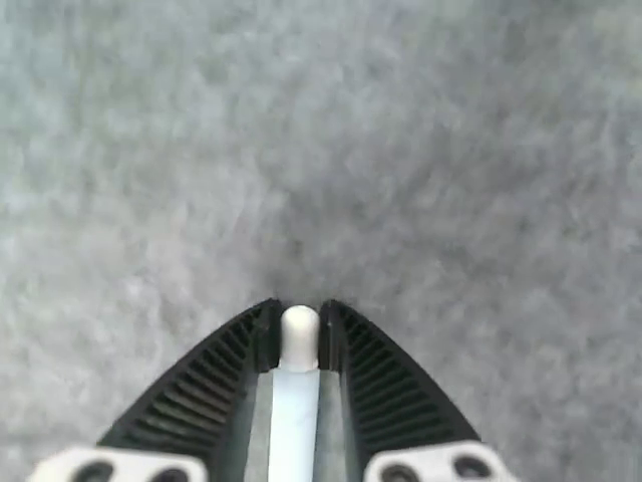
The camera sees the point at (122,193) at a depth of 0.115 m.
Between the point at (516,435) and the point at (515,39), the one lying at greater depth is the point at (516,435).
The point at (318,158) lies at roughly 0.114 m from the camera.
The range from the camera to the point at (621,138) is 0.115 m.
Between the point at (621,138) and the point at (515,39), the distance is 0.037 m.
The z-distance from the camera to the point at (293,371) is 0.117 m.
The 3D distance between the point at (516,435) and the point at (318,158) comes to 0.096 m.
